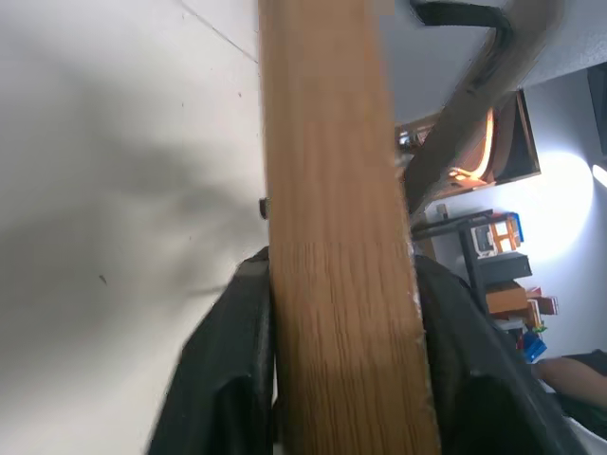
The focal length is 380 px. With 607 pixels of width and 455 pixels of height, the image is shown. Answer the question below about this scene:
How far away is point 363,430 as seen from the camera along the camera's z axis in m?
0.06

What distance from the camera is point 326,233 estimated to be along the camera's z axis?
72 millimetres

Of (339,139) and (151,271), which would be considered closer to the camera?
(339,139)

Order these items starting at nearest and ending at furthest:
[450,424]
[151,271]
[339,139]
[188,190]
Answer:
[450,424]
[339,139]
[151,271]
[188,190]

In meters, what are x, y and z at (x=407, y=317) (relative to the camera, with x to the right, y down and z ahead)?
(0.018, 0.016, 0.066)

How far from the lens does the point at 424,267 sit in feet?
0.26

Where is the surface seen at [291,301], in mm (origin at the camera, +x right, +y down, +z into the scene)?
(-2, 14, 71)

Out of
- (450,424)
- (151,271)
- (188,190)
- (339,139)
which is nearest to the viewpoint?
(450,424)

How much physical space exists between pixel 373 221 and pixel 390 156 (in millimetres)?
15

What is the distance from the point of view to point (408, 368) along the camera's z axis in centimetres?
6.4

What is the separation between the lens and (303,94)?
3.16 inches

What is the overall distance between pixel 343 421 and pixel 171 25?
0.36 meters

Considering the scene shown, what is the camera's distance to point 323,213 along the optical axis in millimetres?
74

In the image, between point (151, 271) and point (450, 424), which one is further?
point (151, 271)

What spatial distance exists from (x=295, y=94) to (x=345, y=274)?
0.04m

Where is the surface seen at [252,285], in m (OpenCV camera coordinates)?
(-0.010, 0.011, 0.075)

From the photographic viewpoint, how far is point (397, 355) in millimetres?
65

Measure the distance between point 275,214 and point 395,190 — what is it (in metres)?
0.03

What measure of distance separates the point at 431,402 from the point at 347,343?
0.02 metres

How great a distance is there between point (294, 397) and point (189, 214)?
236mm

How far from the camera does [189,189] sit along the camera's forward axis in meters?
0.29

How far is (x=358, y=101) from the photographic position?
0.261ft

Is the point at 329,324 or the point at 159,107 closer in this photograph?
the point at 329,324
